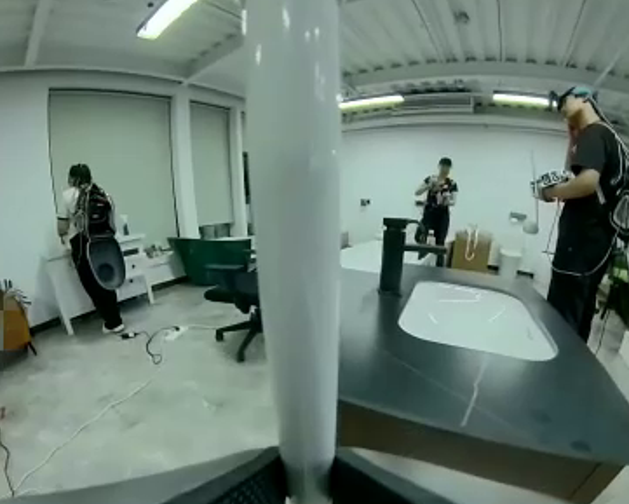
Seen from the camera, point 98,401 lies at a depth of 1100mm.
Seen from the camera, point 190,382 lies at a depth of 1324mm.
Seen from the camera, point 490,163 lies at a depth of 3845mm.
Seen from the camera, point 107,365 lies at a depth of 1461mm.
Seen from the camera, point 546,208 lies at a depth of 3414mm.
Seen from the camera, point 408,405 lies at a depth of 241mm.
